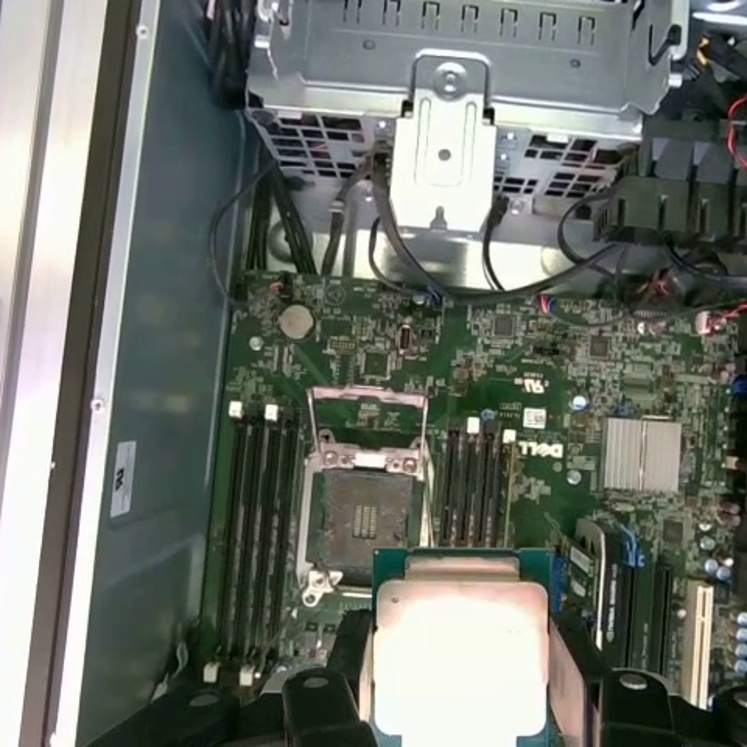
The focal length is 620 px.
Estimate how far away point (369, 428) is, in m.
0.36
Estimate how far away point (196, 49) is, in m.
0.28
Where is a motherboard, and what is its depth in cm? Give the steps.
Position in the image: (391, 419)
Edges: (216, 479), (723, 499)
Apparent size = √((723 - 216)² + (499 - 479)²) = 507 px
Physical size ≈ 30.1 cm
Distance from the camera = focal length · physical size / apparent size = 620 · 30.1 / 507 = 36.8 cm
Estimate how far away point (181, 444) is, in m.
0.31
